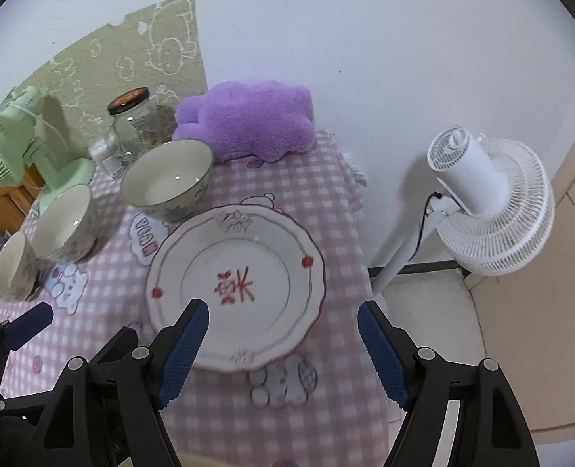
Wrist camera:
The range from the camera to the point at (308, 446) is 6 in.
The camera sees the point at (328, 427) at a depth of 6 in.
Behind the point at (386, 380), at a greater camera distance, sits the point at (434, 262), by 35 in.
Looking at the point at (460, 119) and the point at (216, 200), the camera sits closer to the point at (216, 200).
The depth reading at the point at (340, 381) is 7 in.
